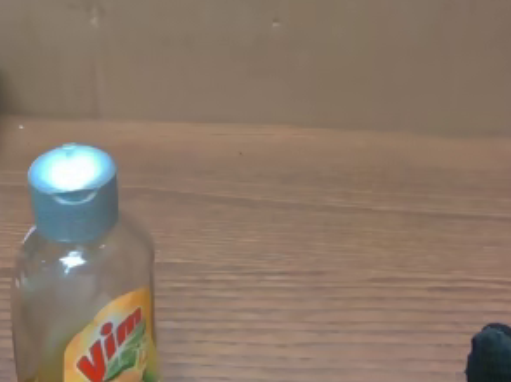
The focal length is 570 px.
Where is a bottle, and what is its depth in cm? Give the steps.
Position in the image: (84, 309)
Opposite edges: (13, 306), (152, 299)
Span in the image = √((152 - 13)² + (306 - 299)²) = 139 px
True span ≈ 5.3 cm
Depth = focal length · true span / span in the image = 570 · 5.3 / 139 = 21.7 cm
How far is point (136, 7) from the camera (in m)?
0.589
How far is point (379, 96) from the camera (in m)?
0.599
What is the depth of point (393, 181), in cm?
51.5
